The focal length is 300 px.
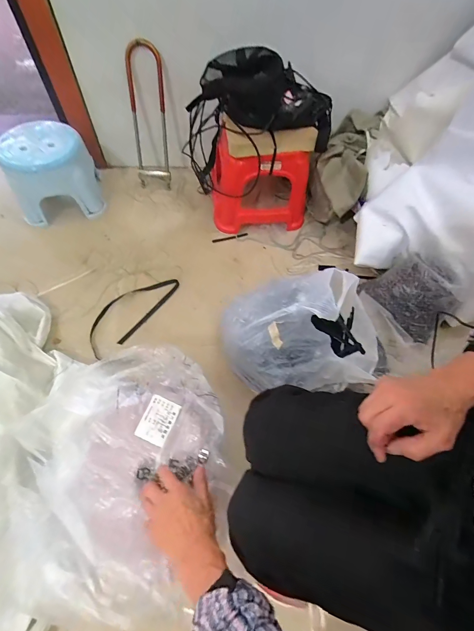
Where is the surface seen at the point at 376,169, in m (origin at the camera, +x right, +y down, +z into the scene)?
(0.456, -0.478, 0.979)

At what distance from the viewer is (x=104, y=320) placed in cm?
82.6

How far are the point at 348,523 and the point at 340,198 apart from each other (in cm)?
88.8

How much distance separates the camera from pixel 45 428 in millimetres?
519

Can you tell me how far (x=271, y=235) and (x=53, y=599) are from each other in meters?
0.98

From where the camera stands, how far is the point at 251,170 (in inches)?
33.65

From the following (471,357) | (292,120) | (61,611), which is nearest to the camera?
(471,357)

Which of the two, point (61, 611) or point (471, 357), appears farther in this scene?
point (61, 611)

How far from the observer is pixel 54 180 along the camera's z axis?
2.976 ft

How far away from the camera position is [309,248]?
1026 millimetres

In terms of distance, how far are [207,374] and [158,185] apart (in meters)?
0.75

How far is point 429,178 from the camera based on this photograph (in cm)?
93.4

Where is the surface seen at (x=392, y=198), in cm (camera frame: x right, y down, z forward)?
(50.1, -37.9, 96.9)

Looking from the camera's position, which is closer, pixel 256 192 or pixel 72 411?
pixel 72 411

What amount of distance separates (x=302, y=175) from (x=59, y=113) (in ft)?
2.90

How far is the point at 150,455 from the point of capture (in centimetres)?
51.0

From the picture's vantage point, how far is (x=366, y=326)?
2.371ft

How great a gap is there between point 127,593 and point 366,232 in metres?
0.96

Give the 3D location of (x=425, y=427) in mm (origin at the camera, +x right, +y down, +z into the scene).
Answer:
(188, 112, 299)

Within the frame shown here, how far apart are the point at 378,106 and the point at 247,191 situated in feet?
2.28

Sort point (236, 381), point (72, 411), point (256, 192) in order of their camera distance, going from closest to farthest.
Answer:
point (72, 411) → point (236, 381) → point (256, 192)

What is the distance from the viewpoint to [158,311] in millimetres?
855

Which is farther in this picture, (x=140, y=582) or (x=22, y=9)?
(x=22, y=9)
